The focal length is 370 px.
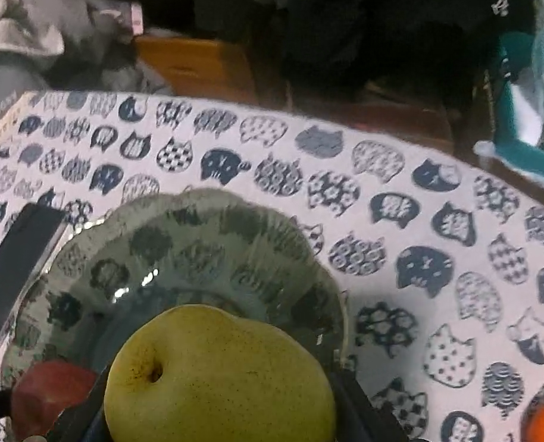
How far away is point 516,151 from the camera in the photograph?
0.34 m

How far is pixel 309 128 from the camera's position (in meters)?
0.32

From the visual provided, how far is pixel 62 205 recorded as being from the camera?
1.133 ft

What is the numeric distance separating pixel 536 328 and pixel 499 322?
0.128 feet

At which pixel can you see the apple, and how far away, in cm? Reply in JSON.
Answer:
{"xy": [47, 397], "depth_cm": 15.3}

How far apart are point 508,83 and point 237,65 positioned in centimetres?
53.7

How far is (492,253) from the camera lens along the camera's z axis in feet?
0.77

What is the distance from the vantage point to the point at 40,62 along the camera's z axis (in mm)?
472

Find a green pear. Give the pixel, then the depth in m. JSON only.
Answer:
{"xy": [220, 408], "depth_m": 0.074}

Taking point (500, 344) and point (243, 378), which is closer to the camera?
point (243, 378)

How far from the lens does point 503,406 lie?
0.613 feet

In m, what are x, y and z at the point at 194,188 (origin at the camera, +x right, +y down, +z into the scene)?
(-0.067, -0.029, 0.321)

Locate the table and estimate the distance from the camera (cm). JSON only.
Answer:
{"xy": [422, 206], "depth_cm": 26.0}

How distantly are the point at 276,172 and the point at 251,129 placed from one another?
51 millimetres

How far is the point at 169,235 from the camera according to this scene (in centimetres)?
30.0

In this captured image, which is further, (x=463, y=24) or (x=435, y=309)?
(x=463, y=24)

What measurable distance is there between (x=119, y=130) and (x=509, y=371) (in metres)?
0.42

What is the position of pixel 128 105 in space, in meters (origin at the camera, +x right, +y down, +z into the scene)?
(-0.155, -0.134, 0.375)

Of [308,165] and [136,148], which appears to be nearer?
[308,165]

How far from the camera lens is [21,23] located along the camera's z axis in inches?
17.53
